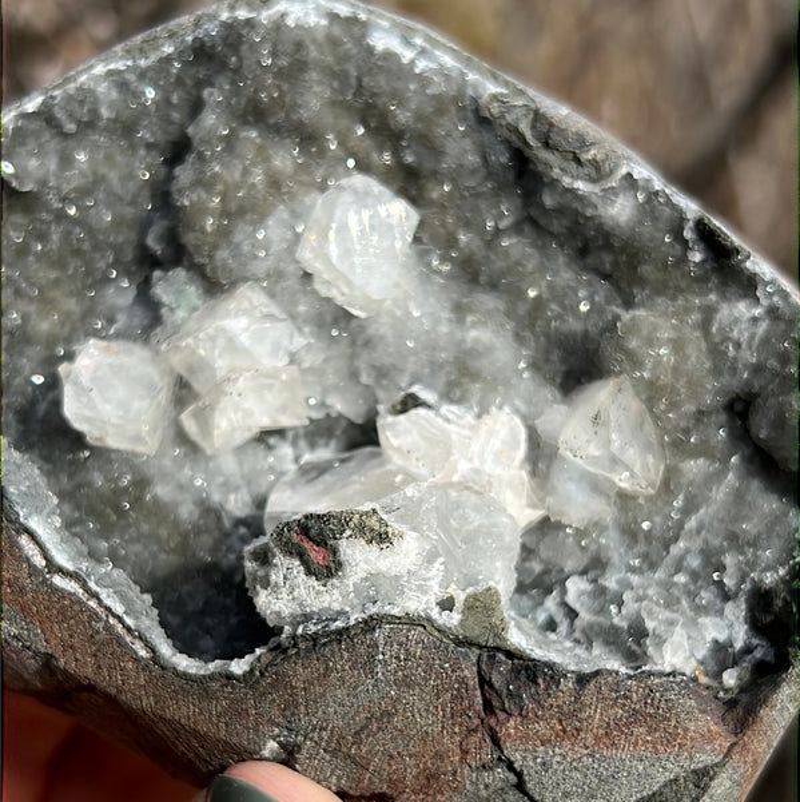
Measured along its longest side, the clear calcite crystal located at (385, 559) is about three centimetres.
